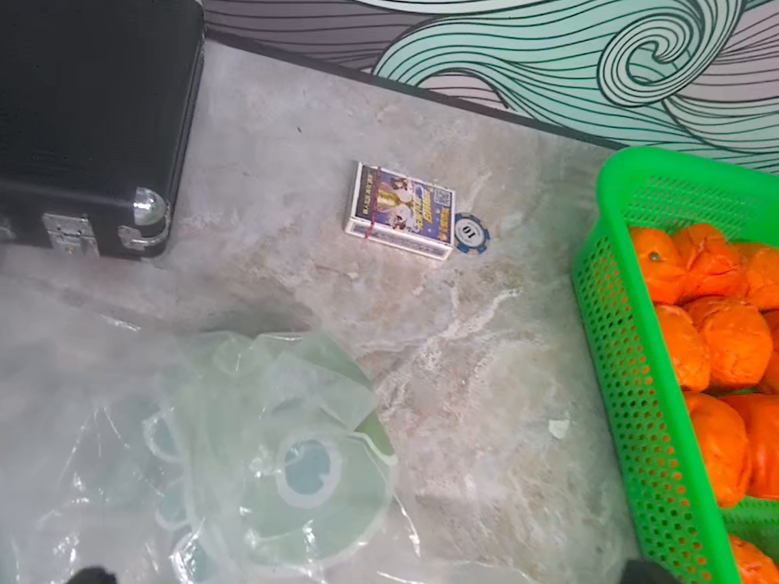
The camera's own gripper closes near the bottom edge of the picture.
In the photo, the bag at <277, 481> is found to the left of the gripper.
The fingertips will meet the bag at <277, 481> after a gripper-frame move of 5.5 cm left, 15.2 cm down and 16.8 cm forward.
